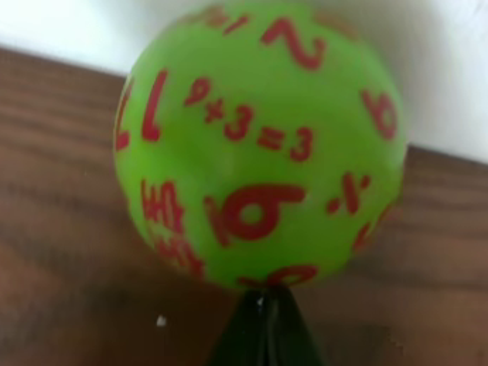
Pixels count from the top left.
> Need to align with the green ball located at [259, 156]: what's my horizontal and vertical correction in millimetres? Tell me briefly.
The move is 0mm left and 38mm up.
